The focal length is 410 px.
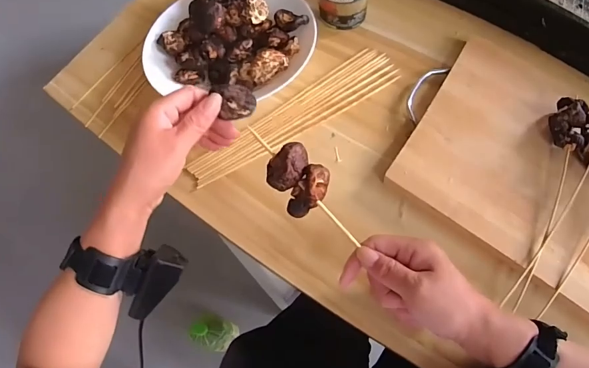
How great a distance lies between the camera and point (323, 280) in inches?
13.60

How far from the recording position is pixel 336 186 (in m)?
0.381

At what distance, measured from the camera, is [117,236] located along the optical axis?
0.955 ft

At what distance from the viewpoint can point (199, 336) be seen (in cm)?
82.3

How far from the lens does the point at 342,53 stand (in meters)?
0.450

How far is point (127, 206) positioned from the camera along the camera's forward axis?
28.6 cm

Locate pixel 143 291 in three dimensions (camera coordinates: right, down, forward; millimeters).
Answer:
(-122, 95, 321)

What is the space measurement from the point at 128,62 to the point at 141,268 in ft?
0.941

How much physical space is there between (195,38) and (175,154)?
205 millimetres

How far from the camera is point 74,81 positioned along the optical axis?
0.467 m

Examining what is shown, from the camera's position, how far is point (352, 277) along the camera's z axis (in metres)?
0.307

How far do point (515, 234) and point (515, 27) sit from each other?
0.255 metres

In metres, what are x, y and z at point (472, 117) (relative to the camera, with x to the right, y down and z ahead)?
(0.181, -0.058, 0.380)

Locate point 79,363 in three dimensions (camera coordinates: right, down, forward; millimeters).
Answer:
(-170, 162, 290)

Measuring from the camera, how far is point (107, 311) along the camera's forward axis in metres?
0.311
